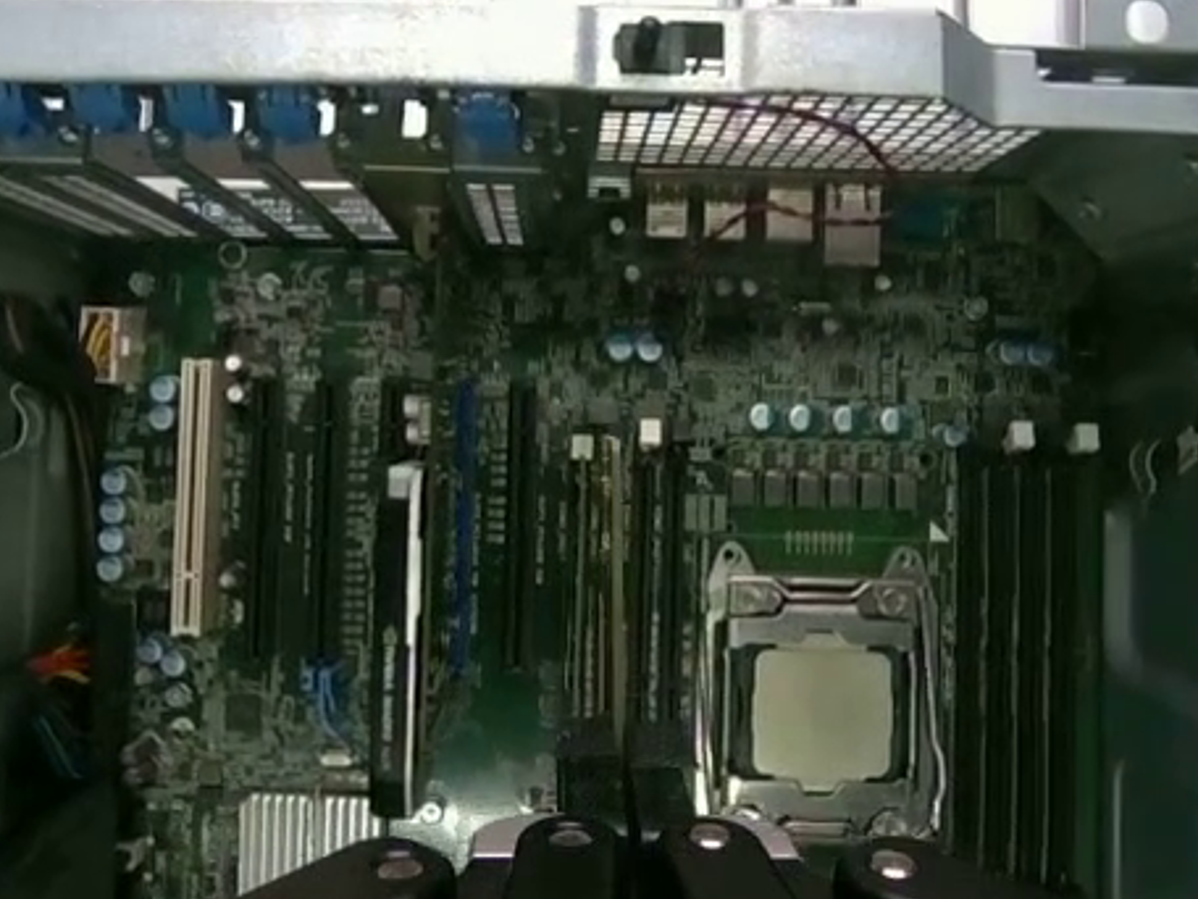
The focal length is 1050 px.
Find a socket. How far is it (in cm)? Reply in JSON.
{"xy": [820, 708], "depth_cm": 32.3}
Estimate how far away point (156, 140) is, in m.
0.229
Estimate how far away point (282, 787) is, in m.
0.329
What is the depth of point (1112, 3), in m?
0.205
